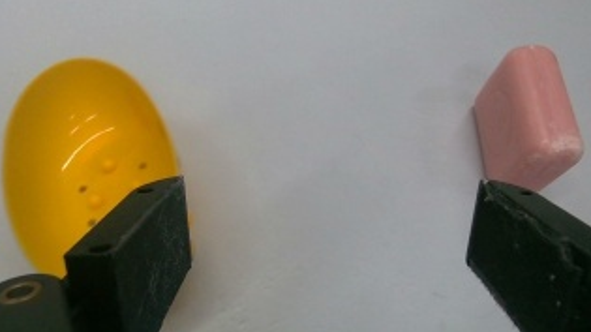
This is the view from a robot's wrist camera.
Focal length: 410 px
Operator: When the shell is dragged toward the photo's centre, which side of it leads, left or right?
A. right
B. left
Robot: A
Operator: To slide the shell away from the centre of the photo, which side of it should I push, right or left?
A. left
B. right
Robot: B
Operator: Is the pink block at column 528, row 117 lost if only the right half of the frame is kept?
A. no
B. yes
Robot: A
